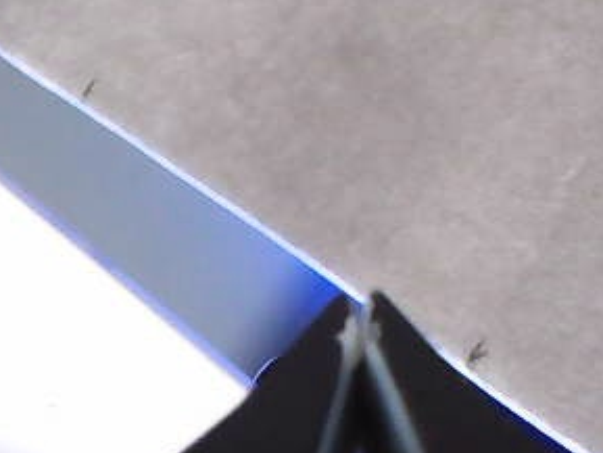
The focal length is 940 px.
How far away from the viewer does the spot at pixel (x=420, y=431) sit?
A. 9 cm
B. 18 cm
A
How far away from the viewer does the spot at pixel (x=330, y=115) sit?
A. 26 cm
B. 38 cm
B
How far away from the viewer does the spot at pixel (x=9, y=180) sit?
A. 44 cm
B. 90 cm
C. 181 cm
A
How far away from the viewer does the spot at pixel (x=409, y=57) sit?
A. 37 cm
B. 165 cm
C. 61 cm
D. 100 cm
A
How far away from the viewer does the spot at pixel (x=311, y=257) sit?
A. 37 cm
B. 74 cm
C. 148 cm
A
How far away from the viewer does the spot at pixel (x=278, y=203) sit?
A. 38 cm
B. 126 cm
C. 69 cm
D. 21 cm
A
